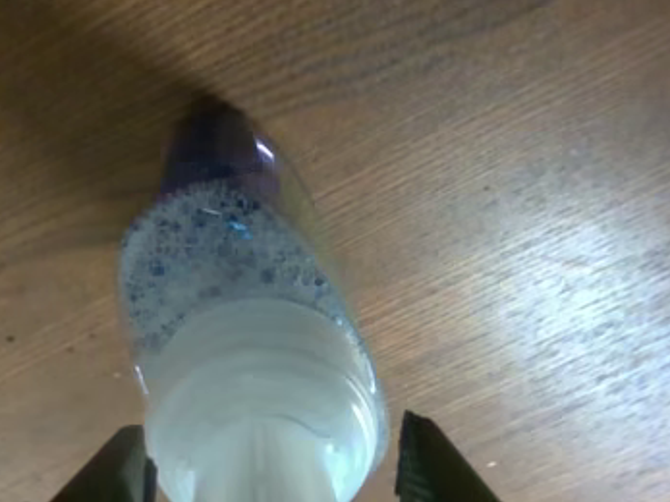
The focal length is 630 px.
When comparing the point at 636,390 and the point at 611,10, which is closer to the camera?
the point at 611,10

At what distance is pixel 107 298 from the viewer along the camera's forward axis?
22.8cm

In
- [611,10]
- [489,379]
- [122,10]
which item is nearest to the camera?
[122,10]

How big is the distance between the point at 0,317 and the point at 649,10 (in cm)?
25.2

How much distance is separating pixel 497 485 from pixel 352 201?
0.472 ft

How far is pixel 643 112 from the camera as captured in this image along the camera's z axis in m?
0.230

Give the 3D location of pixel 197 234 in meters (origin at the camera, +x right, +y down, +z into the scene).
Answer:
(-0.028, -0.003, 0.124)

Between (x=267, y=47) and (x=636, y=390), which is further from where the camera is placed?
(x=636, y=390)

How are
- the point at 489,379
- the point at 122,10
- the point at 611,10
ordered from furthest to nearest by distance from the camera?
the point at 489,379 > the point at 611,10 > the point at 122,10

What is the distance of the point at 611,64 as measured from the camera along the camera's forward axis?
223mm

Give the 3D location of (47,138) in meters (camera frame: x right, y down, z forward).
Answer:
(-0.099, -0.039, 0.203)

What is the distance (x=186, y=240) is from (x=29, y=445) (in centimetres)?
17.5

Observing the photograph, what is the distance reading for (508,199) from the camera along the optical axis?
235 millimetres

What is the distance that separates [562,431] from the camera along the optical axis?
0.276 meters

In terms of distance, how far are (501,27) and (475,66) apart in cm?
1.4

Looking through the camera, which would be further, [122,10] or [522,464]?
[522,464]

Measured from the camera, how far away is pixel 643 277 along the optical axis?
0.834ft

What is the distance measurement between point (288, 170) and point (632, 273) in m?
0.137

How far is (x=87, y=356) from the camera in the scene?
0.235m

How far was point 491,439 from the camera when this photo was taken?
0.894 feet

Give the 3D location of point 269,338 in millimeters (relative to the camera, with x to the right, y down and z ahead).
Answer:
(-12, 15, 110)

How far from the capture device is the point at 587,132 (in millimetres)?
230
